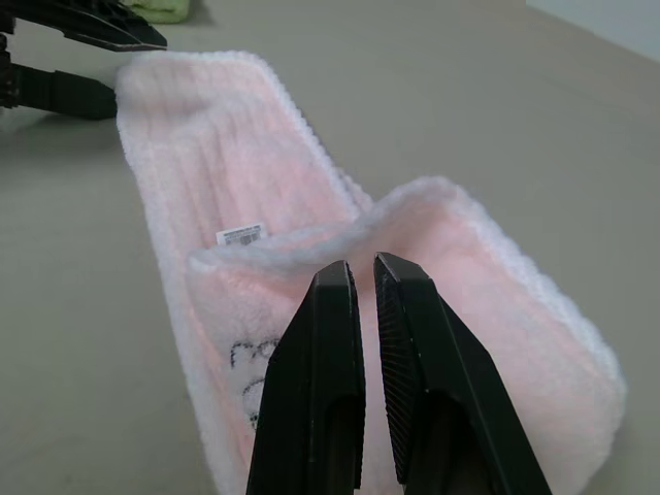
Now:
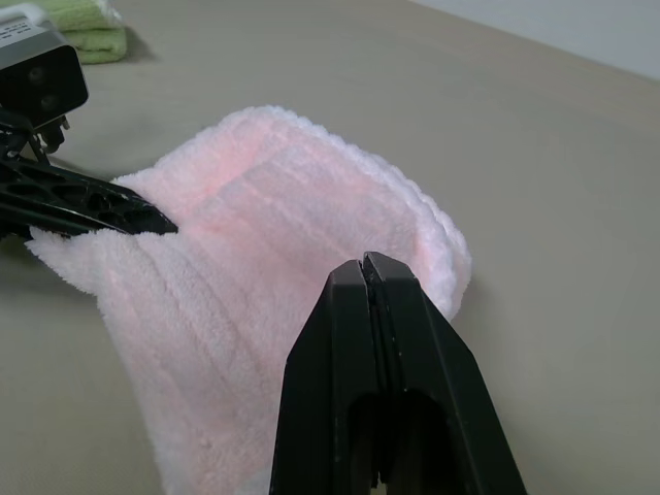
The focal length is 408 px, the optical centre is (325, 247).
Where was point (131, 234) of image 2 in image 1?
moved
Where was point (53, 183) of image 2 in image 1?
moved
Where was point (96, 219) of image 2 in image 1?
moved
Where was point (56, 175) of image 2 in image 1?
moved
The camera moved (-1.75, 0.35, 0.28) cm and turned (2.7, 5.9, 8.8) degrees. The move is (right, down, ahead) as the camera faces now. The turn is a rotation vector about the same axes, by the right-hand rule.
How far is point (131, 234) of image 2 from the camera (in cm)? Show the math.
Match in image 1: it moved, so can't triangulate
Estimated depth ≈ 15.1 cm
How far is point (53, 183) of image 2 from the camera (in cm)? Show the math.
Match in image 1: it moved, so can't triangulate
Estimated depth ≈ 15.2 cm
